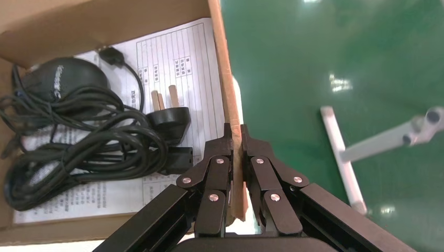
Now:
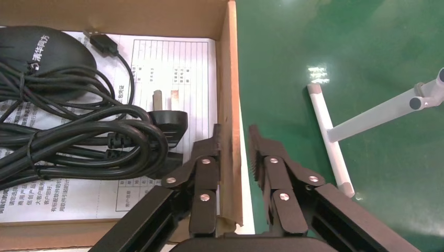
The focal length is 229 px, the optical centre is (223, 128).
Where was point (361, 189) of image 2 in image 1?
[373, 207]
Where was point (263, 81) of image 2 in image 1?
[279, 106]
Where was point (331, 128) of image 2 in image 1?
[343, 150]
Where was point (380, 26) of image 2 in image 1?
[394, 49]
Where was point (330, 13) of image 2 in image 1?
[343, 39]
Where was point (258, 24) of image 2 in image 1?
[275, 54]
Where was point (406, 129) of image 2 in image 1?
[420, 149]
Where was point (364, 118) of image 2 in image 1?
[371, 144]
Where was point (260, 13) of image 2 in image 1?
[276, 43]
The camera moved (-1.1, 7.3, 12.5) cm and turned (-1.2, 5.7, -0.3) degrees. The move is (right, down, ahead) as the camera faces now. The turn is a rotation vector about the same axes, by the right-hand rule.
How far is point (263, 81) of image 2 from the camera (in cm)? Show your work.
In image 1: (279, 106)
Lens distortion: small
Without the rotation = (279, 106) rotated by (1.2, -5.7, 0.3) degrees = (256, 102)
Parallax in y = 102 - 81 = 21 px
Pixels from centre = 102 - 128 = -26 px
Depth = (focal length * move down - pixels from centre * move ahead) / parallax = (229 * 7.3 - (-26) * 12.5) / 21 = (1671.7 - (-325)) / 21 = 1996.7 / 21 = 95.1 cm
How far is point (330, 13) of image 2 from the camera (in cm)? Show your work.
In image 1: (343, 39)
Lens distortion: small
Without the rotation = (343, 39) rotated by (1.2, -5.7, 0.3) degrees = (317, 38)
Parallax in y = 38 - 13 = 25 px
Pixels from centre = 38 - 128 = -90 px
Depth = (focal length * move down - pixels from centre * move ahead) / parallax = (229 * 7.3 - (-90) * 12.5) / 25 = (1671.7 - (-1125)) / 25 = 2796.7 / 25 = 111.9 cm
